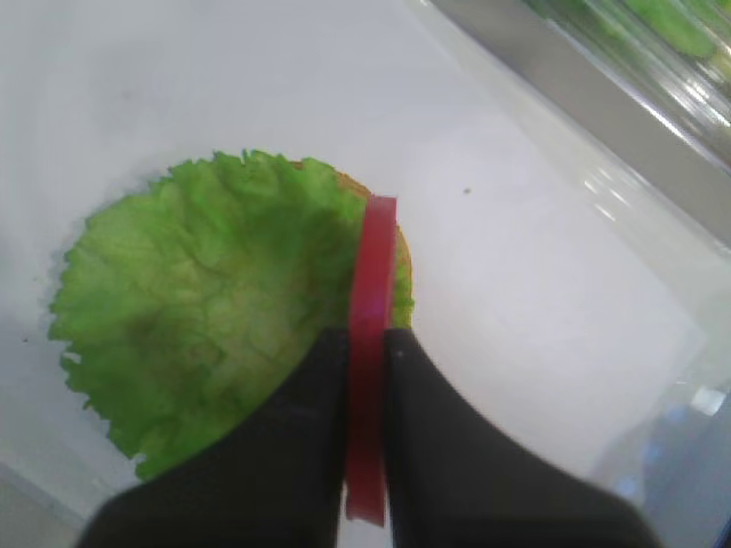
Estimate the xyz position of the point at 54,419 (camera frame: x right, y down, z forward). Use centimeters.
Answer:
(-10.7, 5.5, 19.1)

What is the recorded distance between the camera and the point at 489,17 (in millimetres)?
210

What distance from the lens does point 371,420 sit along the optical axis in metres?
0.112

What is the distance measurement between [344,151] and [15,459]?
0.155 m

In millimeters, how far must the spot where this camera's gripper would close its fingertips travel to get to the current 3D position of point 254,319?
72

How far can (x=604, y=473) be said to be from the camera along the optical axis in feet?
0.725

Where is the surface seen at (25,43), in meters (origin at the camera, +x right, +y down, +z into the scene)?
(-0.118, -0.073, 0.194)

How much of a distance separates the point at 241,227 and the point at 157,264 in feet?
0.095

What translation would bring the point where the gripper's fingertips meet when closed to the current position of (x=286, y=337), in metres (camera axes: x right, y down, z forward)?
(-0.027, 0.002, 0.062)

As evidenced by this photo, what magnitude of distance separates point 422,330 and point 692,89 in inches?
5.16

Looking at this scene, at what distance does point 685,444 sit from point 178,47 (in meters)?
0.248

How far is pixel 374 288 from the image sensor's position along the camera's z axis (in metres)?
0.118

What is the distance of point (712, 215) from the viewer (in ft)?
0.743

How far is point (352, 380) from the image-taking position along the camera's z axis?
0.366 ft

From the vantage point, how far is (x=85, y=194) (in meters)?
0.195

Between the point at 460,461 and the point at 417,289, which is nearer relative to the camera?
the point at 460,461

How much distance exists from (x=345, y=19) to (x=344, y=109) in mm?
34

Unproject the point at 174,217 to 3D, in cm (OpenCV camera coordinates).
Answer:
(-6.2, -1.3, 17.9)

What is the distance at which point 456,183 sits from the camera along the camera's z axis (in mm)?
216

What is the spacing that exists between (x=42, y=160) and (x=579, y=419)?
0.719 feet

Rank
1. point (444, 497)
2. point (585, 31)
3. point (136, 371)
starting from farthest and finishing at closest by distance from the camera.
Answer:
1. point (585, 31)
2. point (136, 371)
3. point (444, 497)

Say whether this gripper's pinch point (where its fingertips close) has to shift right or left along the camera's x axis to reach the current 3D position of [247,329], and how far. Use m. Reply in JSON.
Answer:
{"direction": "left", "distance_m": 0.040}

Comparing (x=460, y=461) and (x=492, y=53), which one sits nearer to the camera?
(x=460, y=461)

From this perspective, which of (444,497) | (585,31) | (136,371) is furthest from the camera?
(585,31)

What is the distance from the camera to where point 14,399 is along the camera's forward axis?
0.620ft

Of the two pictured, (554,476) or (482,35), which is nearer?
(554,476)

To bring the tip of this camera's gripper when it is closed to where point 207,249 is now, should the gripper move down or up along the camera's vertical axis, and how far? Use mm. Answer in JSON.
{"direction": "up", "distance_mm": 28}
